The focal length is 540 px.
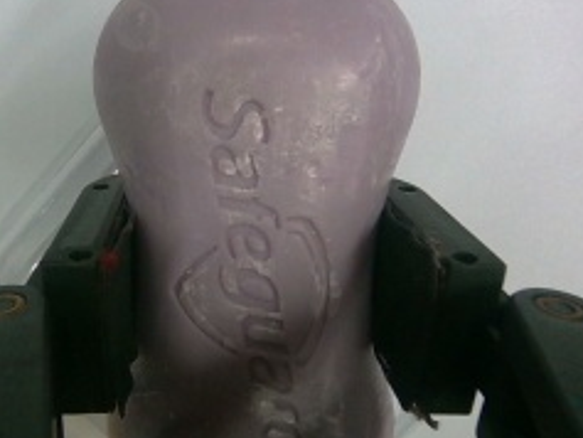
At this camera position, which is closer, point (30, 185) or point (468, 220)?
point (30, 185)

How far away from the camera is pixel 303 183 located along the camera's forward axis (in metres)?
0.07

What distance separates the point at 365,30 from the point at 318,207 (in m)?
0.03

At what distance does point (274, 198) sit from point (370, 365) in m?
0.04

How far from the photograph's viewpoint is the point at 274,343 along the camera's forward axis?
8.0 centimetres

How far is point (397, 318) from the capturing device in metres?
0.09

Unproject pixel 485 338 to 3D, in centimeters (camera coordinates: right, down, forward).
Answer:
(2.5, 1.6, 7.8)

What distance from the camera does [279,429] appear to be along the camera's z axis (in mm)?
82

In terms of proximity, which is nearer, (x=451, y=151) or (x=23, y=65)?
(x=23, y=65)

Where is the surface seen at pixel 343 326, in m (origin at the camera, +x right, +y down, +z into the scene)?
(0.007, 0.016, 0.083)

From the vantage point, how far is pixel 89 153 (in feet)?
0.55

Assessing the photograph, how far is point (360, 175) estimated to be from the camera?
7.9cm

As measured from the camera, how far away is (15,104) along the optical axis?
0.16 metres

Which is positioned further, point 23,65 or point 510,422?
point 23,65

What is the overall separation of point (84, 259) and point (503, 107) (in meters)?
0.16

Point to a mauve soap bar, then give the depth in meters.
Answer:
[257,188], 0.074 meters

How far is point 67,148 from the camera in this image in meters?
0.17

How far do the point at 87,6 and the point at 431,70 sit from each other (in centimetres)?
11.3
